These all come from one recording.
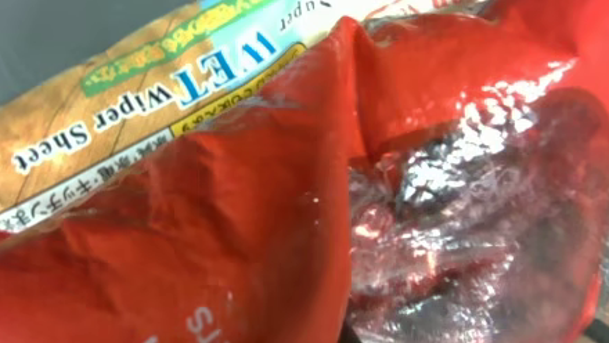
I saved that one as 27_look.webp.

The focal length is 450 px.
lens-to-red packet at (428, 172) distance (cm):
12
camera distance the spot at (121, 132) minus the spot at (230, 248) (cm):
3
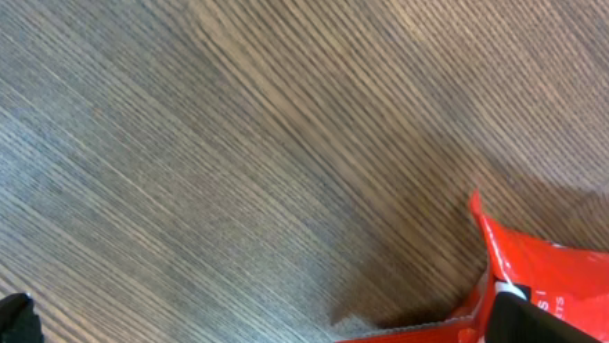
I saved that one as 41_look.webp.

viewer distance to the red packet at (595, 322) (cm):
16
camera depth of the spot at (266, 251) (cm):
19
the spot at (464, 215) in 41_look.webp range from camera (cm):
19
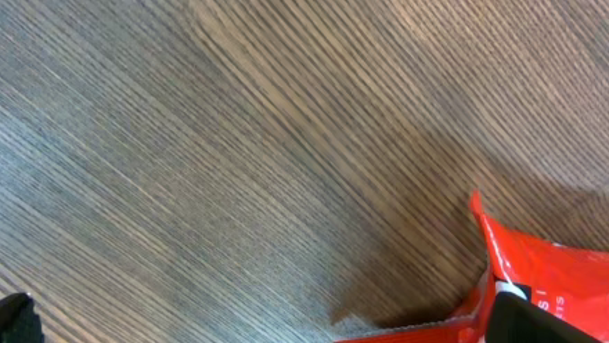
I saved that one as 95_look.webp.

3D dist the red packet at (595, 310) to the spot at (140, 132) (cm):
17
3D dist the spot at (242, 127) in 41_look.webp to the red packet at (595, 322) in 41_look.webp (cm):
14
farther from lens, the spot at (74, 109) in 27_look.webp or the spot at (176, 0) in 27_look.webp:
spot at (176, 0) in 27_look.webp
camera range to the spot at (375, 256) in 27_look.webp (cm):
11
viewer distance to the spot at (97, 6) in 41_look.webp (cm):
15
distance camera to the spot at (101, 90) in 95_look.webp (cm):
16
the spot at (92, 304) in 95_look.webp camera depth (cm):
19
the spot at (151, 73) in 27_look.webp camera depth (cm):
11
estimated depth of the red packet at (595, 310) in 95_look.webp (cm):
16
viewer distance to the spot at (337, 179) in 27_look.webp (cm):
9
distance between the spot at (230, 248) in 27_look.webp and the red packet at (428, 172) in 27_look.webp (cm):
6
